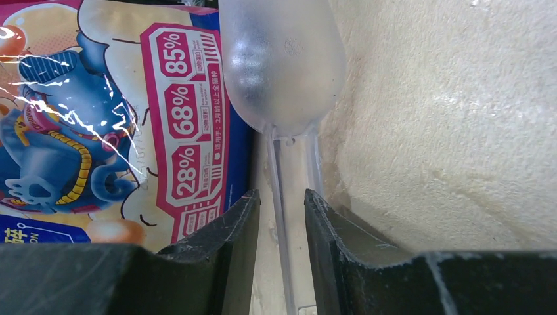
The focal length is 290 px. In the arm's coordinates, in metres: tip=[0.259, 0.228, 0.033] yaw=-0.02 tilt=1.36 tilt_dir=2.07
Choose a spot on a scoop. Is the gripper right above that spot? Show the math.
Scoop: at (283, 49)
Spot straight below the gripper: (325, 212)
Error right in the image ≈ 0.037 m (measured parallel to the ground, though from here the point appears left of the landing spot)
Error up in the image ≈ 0.068 m
Image right, in the arm's axes = (cos(yaw), sin(yaw)) = (cos(-0.02), sin(-0.02)) = (1.000, -0.020)
Image up, in the arm's axes = (-sin(yaw), cos(yaw)) = (0.020, 1.000)
Move = error right * image right + error up * image up = 0.037 * (1.000, -0.020) + 0.068 * (0.020, 1.000) = (0.038, 0.067) m
New position = tip + move = (0.259, 0.228) + (0.038, 0.067) = (0.297, 0.295) m
Distance to move = sqrt(0.038^2 + 0.067^2) = 0.077 m
Lined up (within 0.02 m)? 0.077 >= 0.02, so no
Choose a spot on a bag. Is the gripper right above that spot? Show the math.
Bag: at (126, 134)
Spot straight below the gripper: (325, 212)
Error right in the image ≈ -0.067 m
Error up in the image ≈ 0.051 m
Image right, in the arm's axes = (cos(yaw), sin(yaw)) = (cos(-0.02), sin(-0.02)) = (1.000, -0.020)
Image up, in the arm's axes = (-sin(yaw), cos(yaw)) = (0.020, 1.000)
Move = error right * image right + error up * image up = -0.067 * (1.000, -0.020) + 0.051 * (0.020, 1.000) = (-0.066, 0.052) m
New position = tip + move = (0.259, 0.228) + (-0.066, 0.052) = (0.193, 0.280) m
Distance to move = sqrt((-0.066)^2 + 0.052^2) = 0.084 m
Lined up (within 0.02 m)? 0.084 >= 0.02, so no
